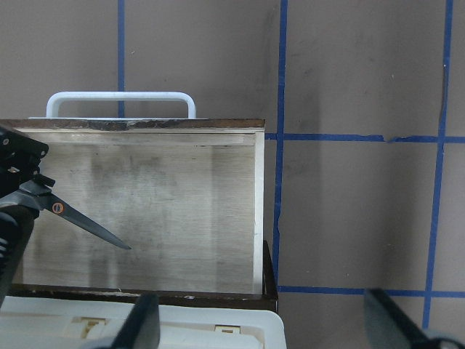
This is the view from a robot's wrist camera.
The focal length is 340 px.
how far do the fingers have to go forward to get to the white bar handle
Still 22.4 centimetres.
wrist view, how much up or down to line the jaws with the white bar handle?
Just 12.1 centimetres up.
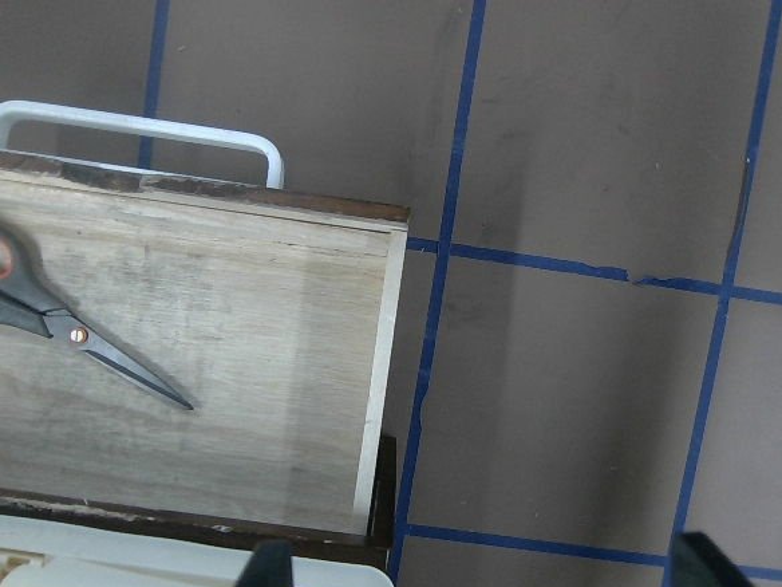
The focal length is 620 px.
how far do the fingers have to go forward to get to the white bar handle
Still 19.9 centimetres.
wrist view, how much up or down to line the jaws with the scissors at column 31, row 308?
Just 4.4 centimetres up.
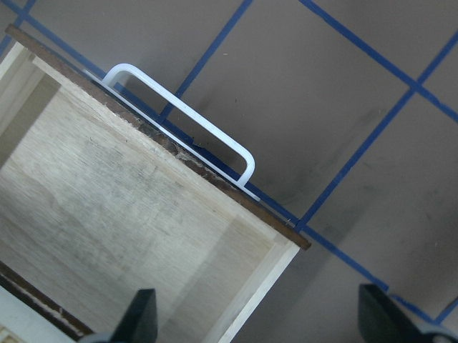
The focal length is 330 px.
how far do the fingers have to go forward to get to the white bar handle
Still 16.2 centimetres.
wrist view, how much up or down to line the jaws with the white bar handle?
Just 13.6 centimetres up.
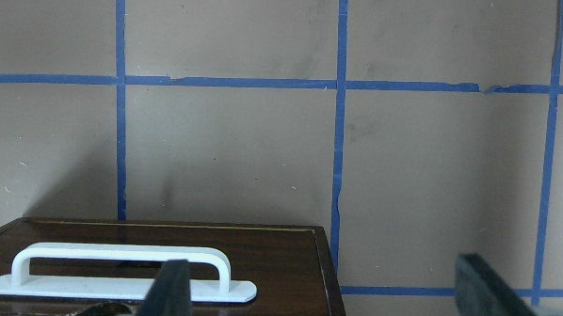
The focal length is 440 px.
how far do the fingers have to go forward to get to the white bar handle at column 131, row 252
Still 16.3 centimetres.
